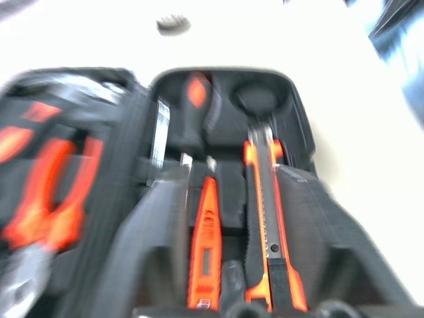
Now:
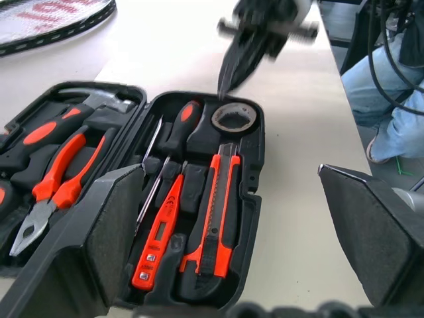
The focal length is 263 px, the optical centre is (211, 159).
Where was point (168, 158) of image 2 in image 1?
[189, 157]
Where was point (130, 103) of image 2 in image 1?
[121, 90]
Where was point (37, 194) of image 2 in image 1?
[25, 236]
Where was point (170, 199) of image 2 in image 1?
[207, 215]
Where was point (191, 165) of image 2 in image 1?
[221, 164]
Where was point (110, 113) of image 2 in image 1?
[99, 107]
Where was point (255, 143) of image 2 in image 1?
[294, 123]
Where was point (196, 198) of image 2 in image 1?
[241, 208]
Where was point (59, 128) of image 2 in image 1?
[34, 136]
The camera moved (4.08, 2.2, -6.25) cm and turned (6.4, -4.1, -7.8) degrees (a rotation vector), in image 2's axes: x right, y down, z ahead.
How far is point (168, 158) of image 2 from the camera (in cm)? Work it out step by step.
Same point in image 1: (189, 157)
Lens distortion: small
Without the rotation = (189, 157) rotated by (-6.4, 4.1, 7.8) degrees = (206, 185)
Shift in x = 206 - 168 = 38 px
Pixels from centre = 206 - 211 = -5 px
Depth = (focal length · move right - pixels from centre · move ahead) / shift = (263 · 4.08 - (-5) · (-6.25)) / 38 = (1073.04 - 31.25) / 38 = 1041.79 / 38 = 27.4 cm
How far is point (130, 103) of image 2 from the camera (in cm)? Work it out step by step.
Same point in image 1: (121, 90)
Lens distortion: small
Without the rotation = (121, 90) rotated by (-6.4, 4.1, 7.8) degrees = (151, 112)
Shift in x = 151 - 130 = 21 px
Pixels from centre = 151 - 211 = -60 px
Depth = (focal length · move right - pixels from centre · move ahead) / shift = (263 · 4.08 - (-60) · (-6.25)) / 21 = (1073.04 - 375) / 21 = 698.04 / 21 = 33.2 cm
